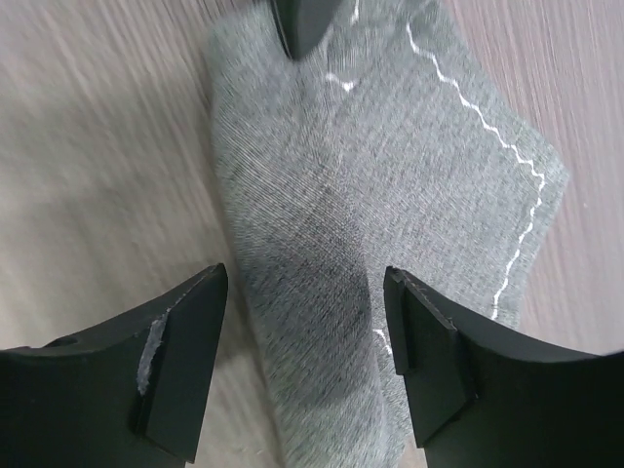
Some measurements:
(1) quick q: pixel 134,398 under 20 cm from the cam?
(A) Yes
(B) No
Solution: A
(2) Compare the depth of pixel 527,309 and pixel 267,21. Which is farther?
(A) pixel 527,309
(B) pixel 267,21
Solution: A
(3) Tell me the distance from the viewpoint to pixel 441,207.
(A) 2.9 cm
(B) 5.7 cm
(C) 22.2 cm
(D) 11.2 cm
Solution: C
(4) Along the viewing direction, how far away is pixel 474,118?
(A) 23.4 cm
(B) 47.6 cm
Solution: A
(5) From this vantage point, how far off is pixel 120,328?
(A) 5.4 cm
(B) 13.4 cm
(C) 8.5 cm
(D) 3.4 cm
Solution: C
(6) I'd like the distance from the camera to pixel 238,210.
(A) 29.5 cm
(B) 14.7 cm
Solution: B
